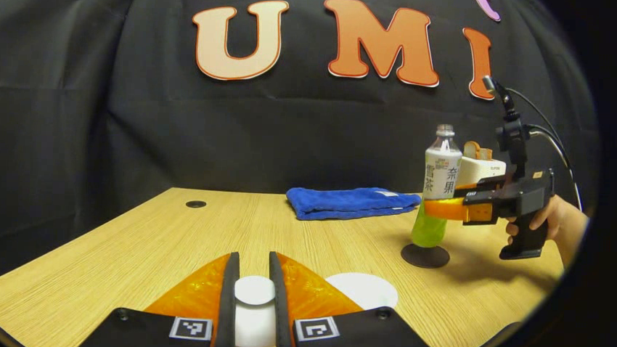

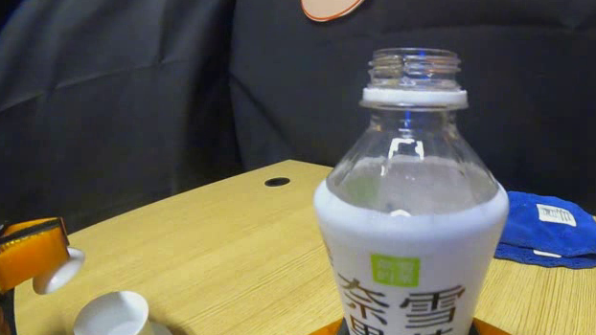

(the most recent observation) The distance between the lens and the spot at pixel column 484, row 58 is 323 millimetres.
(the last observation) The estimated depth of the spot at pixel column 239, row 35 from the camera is 754 millimetres.
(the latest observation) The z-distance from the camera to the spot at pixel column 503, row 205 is 67 millimetres.
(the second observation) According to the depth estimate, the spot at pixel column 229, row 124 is 868 millimetres from the camera.
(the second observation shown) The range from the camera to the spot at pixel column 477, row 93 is 349 millimetres.
